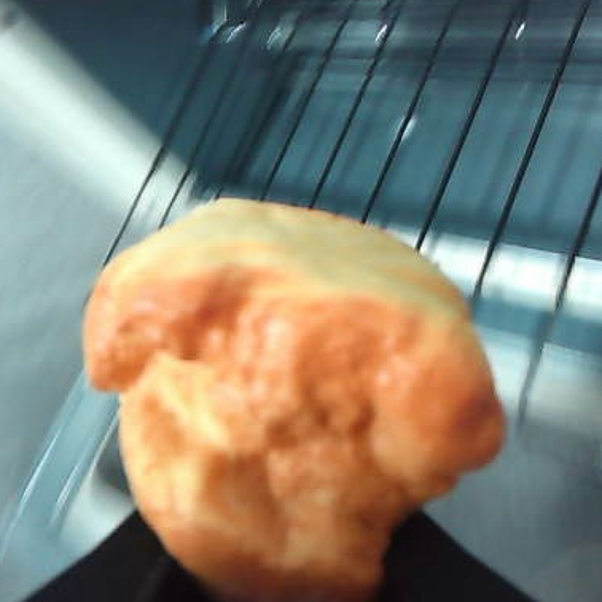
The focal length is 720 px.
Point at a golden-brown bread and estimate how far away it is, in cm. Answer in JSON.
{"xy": [297, 365], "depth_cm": 7.4}
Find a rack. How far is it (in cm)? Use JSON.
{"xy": [357, 91], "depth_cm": 34.3}
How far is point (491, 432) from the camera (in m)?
0.079
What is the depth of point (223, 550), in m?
0.074
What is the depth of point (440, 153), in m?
0.306
